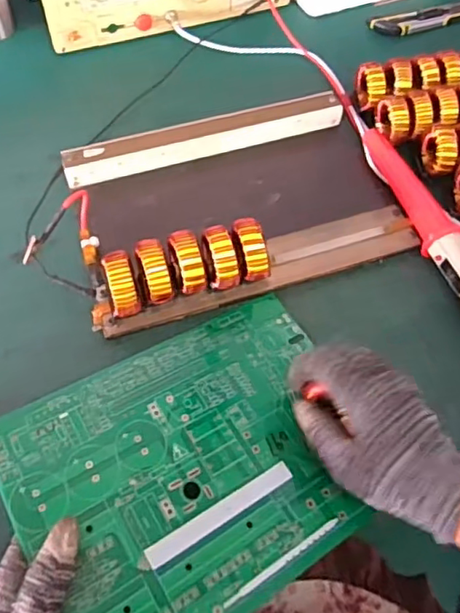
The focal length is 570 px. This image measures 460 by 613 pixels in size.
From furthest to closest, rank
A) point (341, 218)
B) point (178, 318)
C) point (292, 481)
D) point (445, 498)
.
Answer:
point (341, 218) > point (178, 318) > point (292, 481) > point (445, 498)

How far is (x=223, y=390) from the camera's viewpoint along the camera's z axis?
442mm

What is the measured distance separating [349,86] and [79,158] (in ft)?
1.053

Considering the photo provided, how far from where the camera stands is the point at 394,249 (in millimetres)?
526

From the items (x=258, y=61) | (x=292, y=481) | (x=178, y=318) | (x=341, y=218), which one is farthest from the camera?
(x=258, y=61)

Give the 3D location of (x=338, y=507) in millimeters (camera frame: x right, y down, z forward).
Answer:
(72, 132, 410)

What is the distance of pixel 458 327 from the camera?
49.6 centimetres

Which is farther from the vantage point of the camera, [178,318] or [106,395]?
[178,318]

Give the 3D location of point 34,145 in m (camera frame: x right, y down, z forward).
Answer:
(-0.215, -0.179, 0.599)

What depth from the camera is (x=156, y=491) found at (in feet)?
1.276

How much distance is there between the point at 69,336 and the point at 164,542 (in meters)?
0.185

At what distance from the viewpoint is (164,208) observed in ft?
1.766

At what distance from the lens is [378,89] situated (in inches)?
22.60

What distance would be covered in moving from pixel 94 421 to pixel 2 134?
367 millimetres

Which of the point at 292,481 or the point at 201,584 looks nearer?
the point at 201,584

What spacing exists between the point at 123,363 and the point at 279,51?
42.9 centimetres

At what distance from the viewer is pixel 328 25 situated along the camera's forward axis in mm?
700

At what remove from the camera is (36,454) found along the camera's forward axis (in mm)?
385

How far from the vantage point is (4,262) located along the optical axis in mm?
512

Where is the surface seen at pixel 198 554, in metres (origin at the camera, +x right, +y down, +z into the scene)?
(-0.020, 0.149, 0.373)

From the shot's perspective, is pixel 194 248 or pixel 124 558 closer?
pixel 124 558

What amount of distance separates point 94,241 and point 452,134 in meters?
0.356

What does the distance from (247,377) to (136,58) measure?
42.9 centimetres
